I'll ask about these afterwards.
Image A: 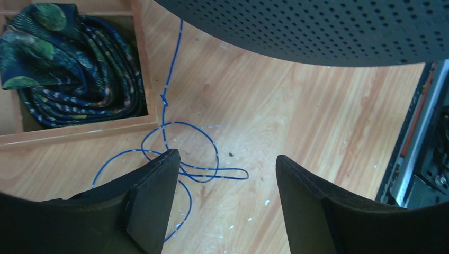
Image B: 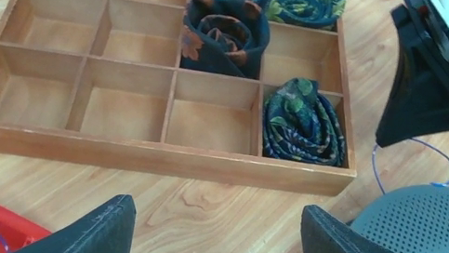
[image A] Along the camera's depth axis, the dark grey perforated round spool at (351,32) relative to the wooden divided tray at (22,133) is closer.
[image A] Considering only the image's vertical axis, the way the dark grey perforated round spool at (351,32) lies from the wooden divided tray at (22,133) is up.
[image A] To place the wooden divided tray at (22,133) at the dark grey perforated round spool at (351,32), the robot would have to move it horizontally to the right in the image.
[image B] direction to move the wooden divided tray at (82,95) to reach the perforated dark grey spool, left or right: right
